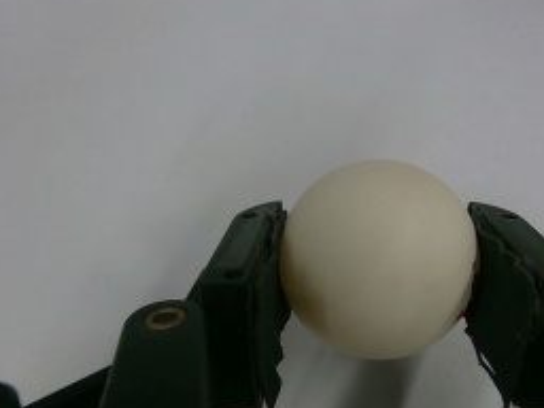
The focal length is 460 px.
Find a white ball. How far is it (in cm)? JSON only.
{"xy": [377, 260], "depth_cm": 8.0}
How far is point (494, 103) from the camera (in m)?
0.16
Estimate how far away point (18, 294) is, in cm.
13.7
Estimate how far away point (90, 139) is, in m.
0.16
